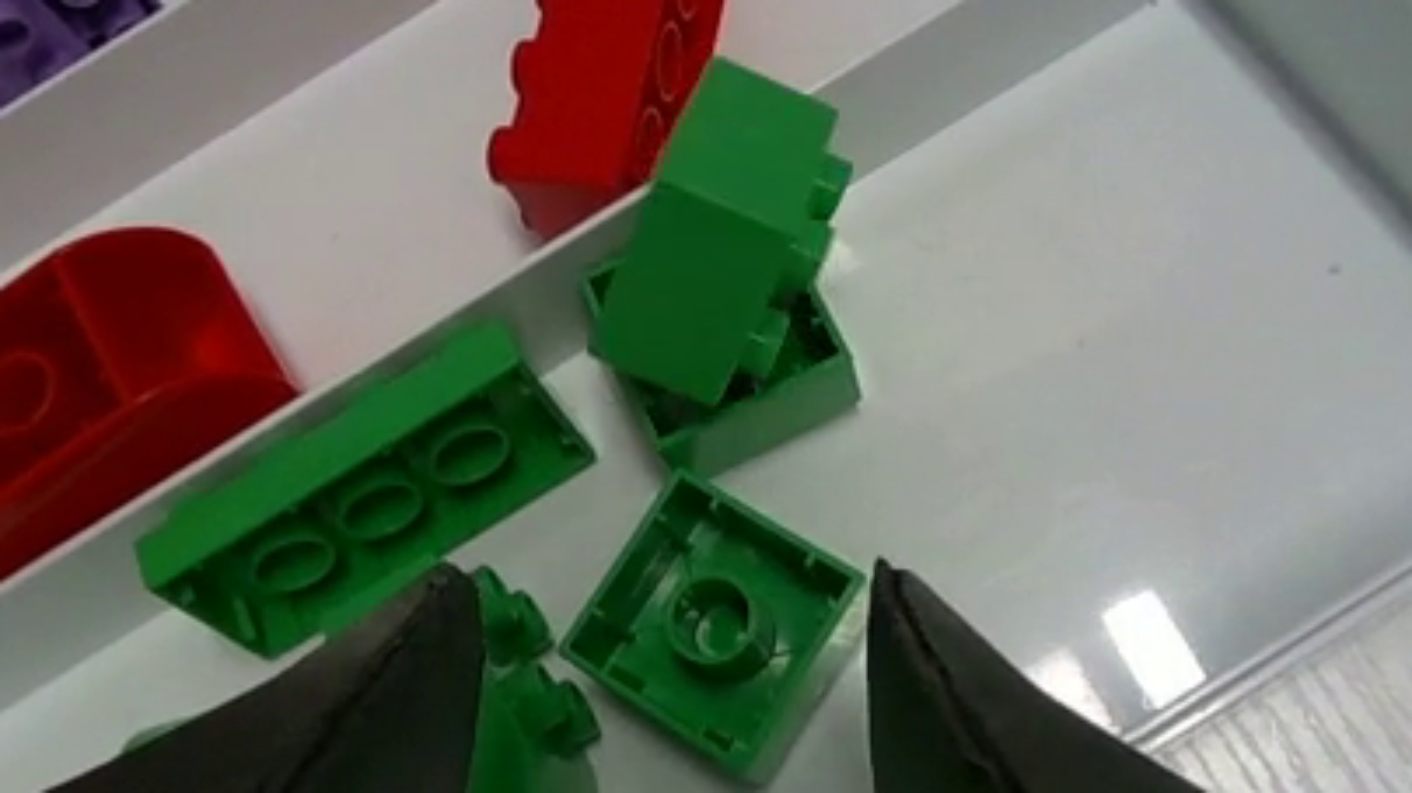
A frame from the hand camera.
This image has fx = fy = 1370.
Which way, left or right, should the white tray located at (x=1235, y=281) be dragged across the image to reach the green brick located at (x=721, y=630)?
a. left
b. right
-> a
Is the green brick located at (x=721, y=630) narrow enough for a 0.56 in grip?
a. Yes
b. No
-> b
Vertical direction only, in the image: which way is the green brick located at (x=721, y=630) from the white tray located at (x=1235, y=281), up or down?
a. up
b. down
-> b
